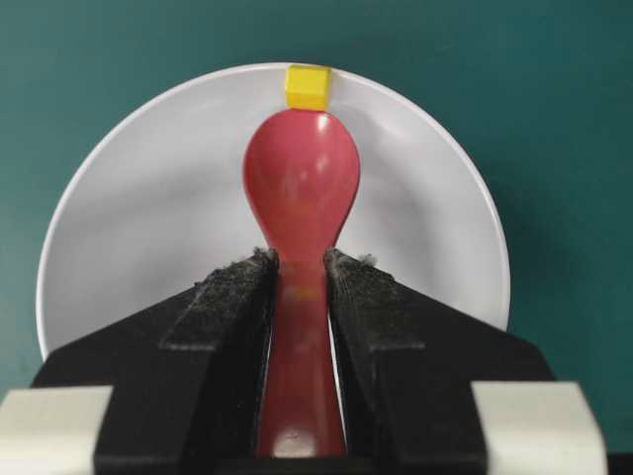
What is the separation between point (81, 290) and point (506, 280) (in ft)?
0.475

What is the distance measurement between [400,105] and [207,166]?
0.268 feet

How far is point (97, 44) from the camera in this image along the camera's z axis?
32.3cm

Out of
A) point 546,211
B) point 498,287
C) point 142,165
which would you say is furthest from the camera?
point 546,211

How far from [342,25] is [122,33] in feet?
0.365

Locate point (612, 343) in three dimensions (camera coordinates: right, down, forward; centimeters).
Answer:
(12.2, 3.9, 26.1)

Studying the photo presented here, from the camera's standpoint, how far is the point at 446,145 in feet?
0.731

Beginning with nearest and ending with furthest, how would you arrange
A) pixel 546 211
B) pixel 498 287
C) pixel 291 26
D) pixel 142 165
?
pixel 498 287 < pixel 142 165 < pixel 546 211 < pixel 291 26

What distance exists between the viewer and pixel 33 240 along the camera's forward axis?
0.293m

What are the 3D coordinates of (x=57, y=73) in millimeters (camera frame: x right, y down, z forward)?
(-127, -86, 320)

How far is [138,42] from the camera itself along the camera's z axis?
0.322 meters

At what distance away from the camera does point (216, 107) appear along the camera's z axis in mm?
245

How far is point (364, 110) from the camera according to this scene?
242 mm

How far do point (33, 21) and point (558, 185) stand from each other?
10.69 inches

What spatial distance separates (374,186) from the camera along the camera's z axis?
0.261m

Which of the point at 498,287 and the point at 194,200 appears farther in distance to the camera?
the point at 194,200

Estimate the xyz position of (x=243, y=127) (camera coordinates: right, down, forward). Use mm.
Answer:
(-27, -47, 255)

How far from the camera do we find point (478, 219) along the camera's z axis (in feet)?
0.716

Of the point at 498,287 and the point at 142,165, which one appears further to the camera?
the point at 142,165

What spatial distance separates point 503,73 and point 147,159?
170mm

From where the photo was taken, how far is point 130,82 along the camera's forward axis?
0.315m

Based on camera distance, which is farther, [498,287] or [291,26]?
[291,26]

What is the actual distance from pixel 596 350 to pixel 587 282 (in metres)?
0.029
